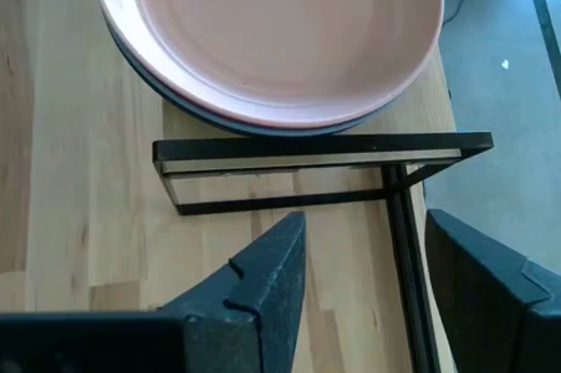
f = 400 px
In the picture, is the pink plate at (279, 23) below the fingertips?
No.

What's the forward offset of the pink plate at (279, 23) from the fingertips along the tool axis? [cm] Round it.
The pink plate at (279, 23) is 16 cm ahead.

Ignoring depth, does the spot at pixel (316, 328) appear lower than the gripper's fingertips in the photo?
Yes.

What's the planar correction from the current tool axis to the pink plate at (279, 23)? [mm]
It's 42 mm left and 47 mm up.

